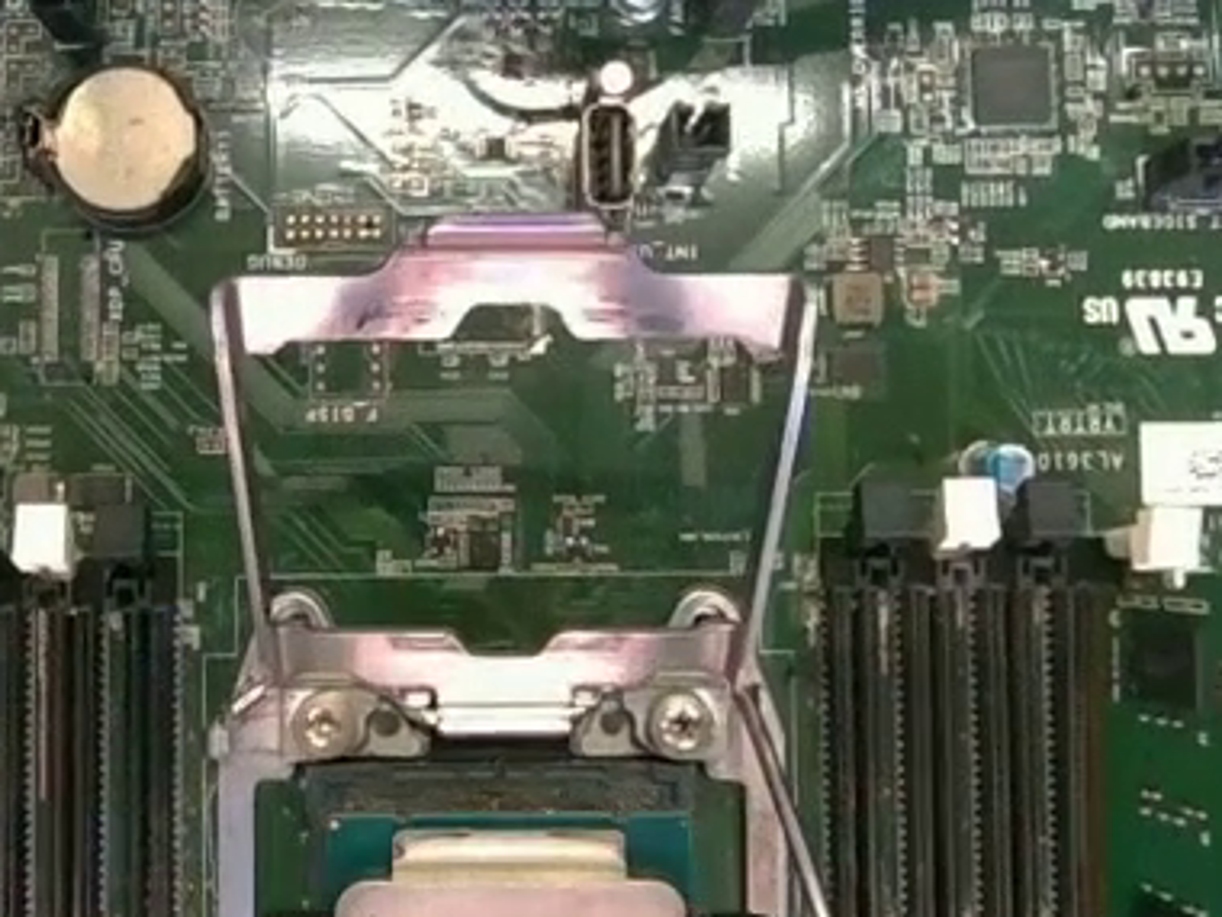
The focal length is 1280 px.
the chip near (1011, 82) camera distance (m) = 0.176
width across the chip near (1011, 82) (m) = 0.012
